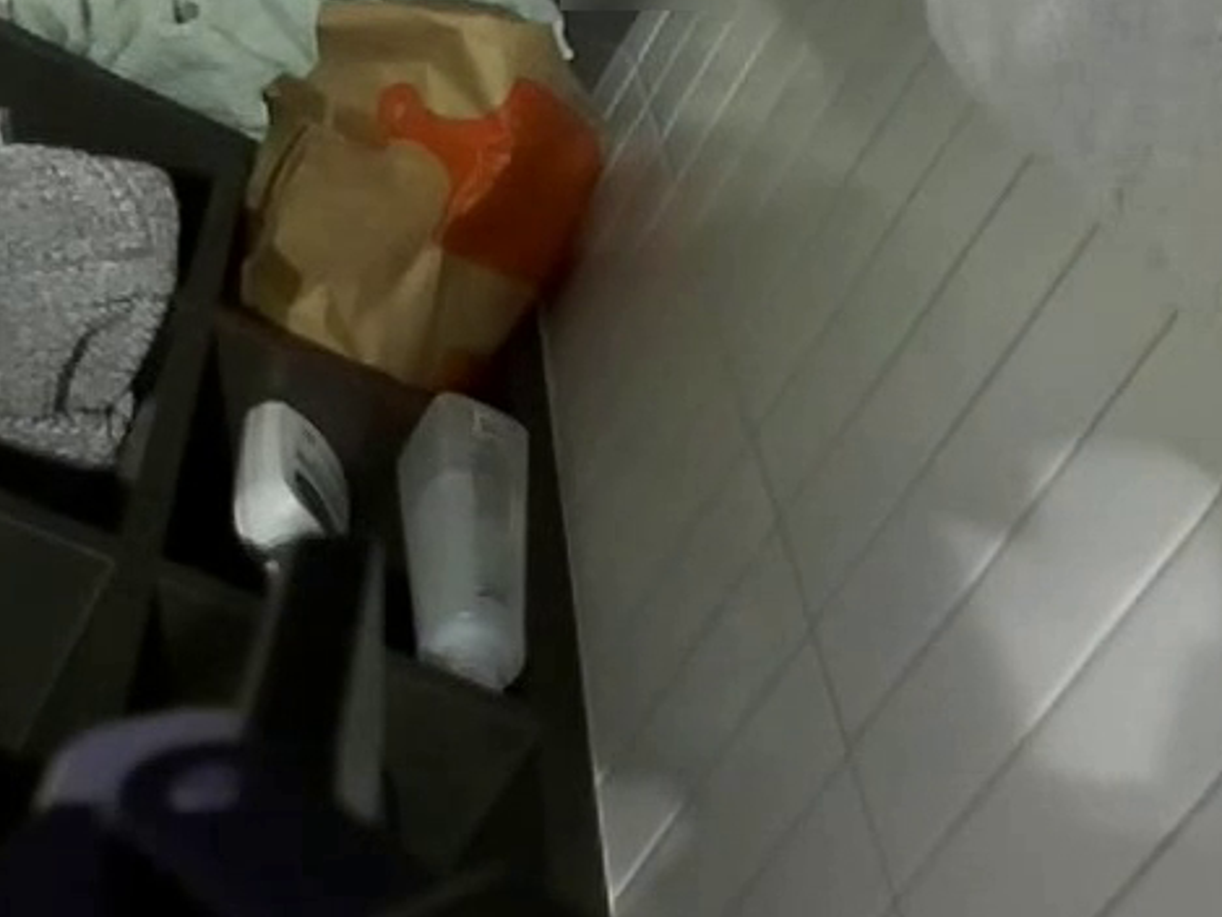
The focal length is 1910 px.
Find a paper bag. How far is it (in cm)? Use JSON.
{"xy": [431, 147], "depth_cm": 110.9}
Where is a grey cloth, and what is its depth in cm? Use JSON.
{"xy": [1, 256], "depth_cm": 93.8}
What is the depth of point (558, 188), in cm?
119.7
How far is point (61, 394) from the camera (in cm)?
95.0
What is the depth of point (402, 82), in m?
1.111
